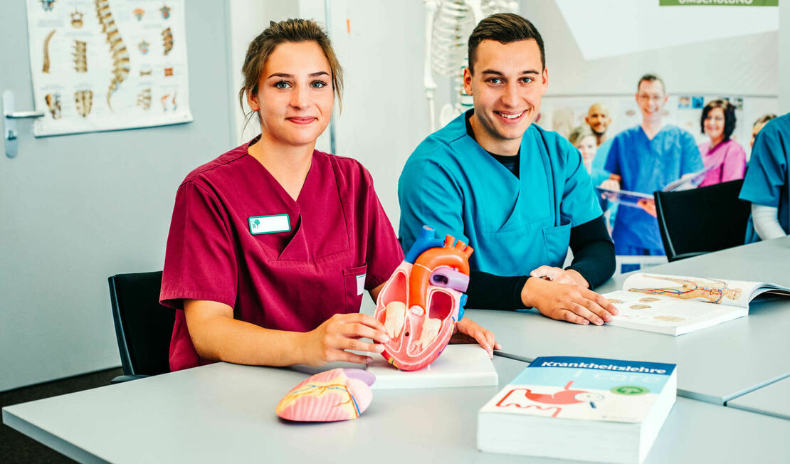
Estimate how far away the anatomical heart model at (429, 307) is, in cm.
116.6
